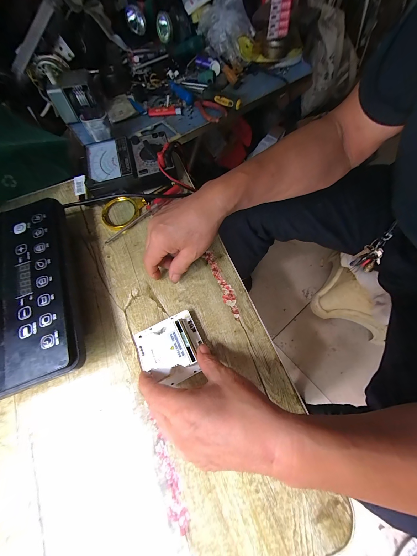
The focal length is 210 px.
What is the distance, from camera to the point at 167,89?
1.805 ft

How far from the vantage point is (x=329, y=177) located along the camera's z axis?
31.5 cm

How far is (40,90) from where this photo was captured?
0.518 metres

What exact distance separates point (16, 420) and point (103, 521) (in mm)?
172

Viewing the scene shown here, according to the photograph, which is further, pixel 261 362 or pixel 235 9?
pixel 235 9

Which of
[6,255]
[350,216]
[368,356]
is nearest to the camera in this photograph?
[6,255]

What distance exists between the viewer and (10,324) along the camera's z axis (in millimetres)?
265

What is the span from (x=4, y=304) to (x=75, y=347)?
11.9 centimetres

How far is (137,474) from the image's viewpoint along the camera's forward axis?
0.257 metres

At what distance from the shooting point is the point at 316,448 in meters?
0.159

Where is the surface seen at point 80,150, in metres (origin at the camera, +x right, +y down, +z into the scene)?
(-0.380, -0.380, 0.616)

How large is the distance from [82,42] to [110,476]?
91.3cm

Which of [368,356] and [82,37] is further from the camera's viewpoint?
[368,356]

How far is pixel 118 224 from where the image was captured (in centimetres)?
39.8

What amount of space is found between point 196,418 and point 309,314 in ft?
2.357

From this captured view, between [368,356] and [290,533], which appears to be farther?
[368,356]

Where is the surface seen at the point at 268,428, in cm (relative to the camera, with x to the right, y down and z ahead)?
(4.8, 12.2, 16.8)

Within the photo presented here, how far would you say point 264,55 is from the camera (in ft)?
1.814

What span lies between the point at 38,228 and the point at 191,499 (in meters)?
0.418

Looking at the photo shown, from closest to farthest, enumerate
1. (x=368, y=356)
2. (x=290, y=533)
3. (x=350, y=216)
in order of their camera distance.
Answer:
(x=290, y=533)
(x=350, y=216)
(x=368, y=356)

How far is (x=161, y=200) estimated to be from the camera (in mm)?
386

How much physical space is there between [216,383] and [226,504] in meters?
0.163

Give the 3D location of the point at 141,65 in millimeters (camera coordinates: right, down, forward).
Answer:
(-183, -581, 566)
